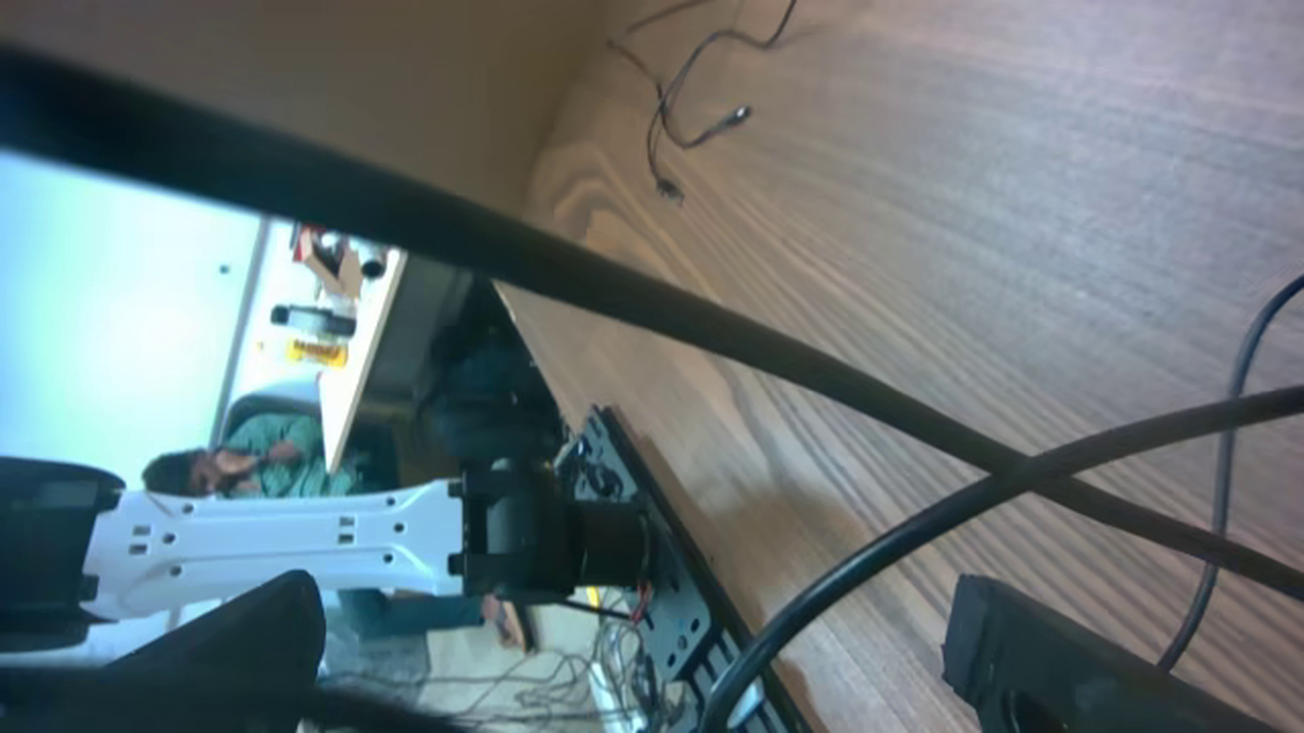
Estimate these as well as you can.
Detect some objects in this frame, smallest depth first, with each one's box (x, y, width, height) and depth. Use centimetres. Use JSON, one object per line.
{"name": "thin black cable", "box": [1157, 277, 147, 395], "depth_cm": 24.6}
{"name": "thin black cable", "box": [607, 0, 190, 204], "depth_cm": 63.1}
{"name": "brown cardboard box", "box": [295, 226, 68, 73], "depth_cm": 206.6}
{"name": "black office chair", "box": [420, 279, 146, 189], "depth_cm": 216.0}
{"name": "yellow container", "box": [285, 338, 63, 31], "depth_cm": 219.7}

